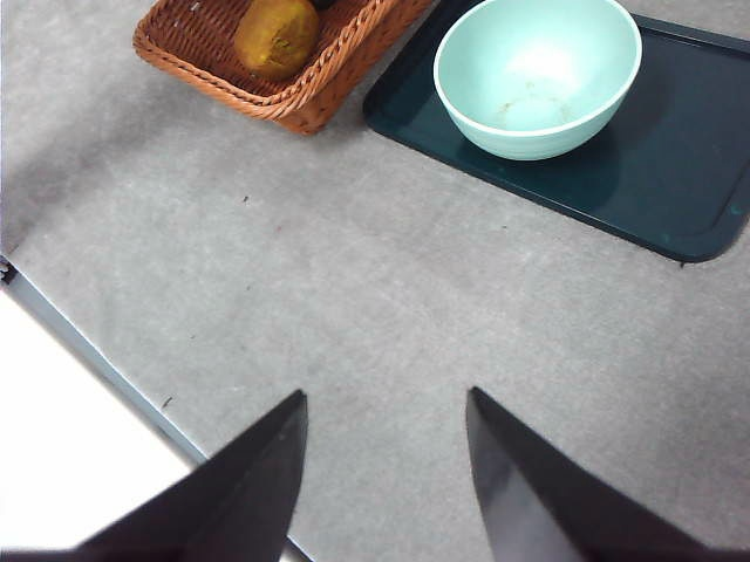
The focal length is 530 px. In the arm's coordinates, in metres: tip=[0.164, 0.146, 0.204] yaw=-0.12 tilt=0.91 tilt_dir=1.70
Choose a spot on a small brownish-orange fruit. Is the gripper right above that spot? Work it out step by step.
Small brownish-orange fruit: pixel (278, 33)
Going straight down, the gripper lands at: (486, 497)
Offset right in the image ≈ -0.121 m
Offset up in the image ≈ 0.327 m
Image right, in the arm's axes = (cos(yaw), sin(yaw)) = (cos(-0.12), sin(-0.12)) = (0.993, -0.120)
Image up, in the arm's axes = (-sin(yaw), cos(yaw)) = (0.120, 0.993)
Move = offset right × image right + offset up × image up = -0.121 × (0.993, -0.120) + 0.327 × (0.120, 0.993) = (-0.081, 0.339) m
Target = tip + move = (0.164, 0.146) + (-0.081, 0.339) = (0.083, 0.485) m
Length of the move = √((-0.081)² + 0.339²) = 0.349 m
Lined up (within 0.02 m)? 0.349 ≥ 0.02, so no
